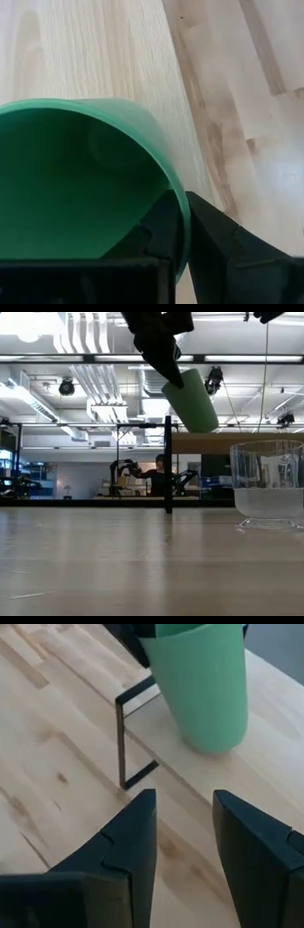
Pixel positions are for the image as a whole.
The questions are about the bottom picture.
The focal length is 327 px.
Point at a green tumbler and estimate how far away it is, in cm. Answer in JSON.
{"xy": [199, 668], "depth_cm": 24.0}
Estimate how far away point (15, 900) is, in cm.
3.4
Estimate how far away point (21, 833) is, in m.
0.414
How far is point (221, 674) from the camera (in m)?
0.249
